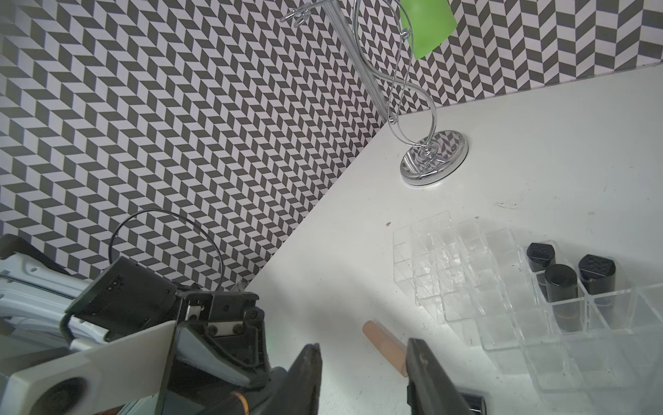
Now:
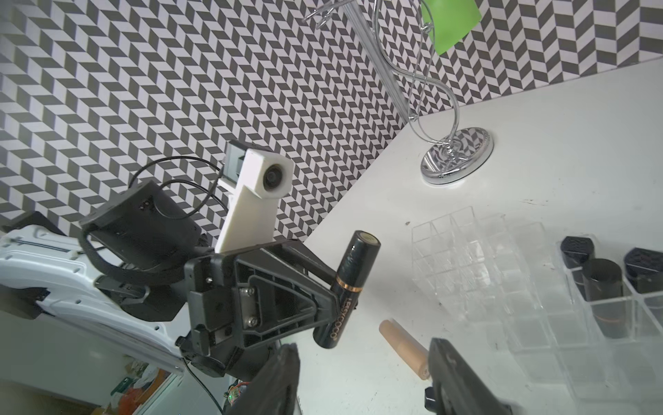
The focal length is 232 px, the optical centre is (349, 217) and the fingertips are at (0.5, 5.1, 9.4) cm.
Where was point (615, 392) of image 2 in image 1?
[570, 380]
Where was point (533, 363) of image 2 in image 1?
[503, 356]
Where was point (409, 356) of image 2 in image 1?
[392, 354]
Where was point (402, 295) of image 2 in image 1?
[384, 295]
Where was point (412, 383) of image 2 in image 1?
[395, 381]
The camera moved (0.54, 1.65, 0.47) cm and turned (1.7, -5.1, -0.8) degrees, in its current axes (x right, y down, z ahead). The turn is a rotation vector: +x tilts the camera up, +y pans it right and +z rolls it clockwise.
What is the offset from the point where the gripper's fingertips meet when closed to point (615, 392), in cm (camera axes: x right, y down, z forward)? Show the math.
Same point in image 1: (570, 380)
Lens distortion: small, but non-square pixels can throw off triangulation
Depth ≈ 17.2 cm
Right of the camera ≈ 20.0 cm
Down from the camera ≈ 12.3 cm
From the fingertips = (right, down, depth) - fingertips = (20.0, 12.3, 17.2) - (0.5, 5.1, 9.4) = (19.5, 7.2, 7.8) cm
Would the fingertips close on that exact spot? no
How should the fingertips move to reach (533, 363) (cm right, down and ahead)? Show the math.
Same point in image 1: (503, 356)
Lens distortion: small, but non-square pixels can throw off triangulation
Depth ≈ 21.0 cm
Right of the camera ≈ 16.7 cm
Down from the camera ≈ 12.3 cm
From the fingertips = (right, down, depth) - fingertips = (16.7, 12.3, 21.0) - (0.5, 5.1, 9.4) = (16.2, 7.2, 11.6) cm
Would the fingertips close on that exact spot? no
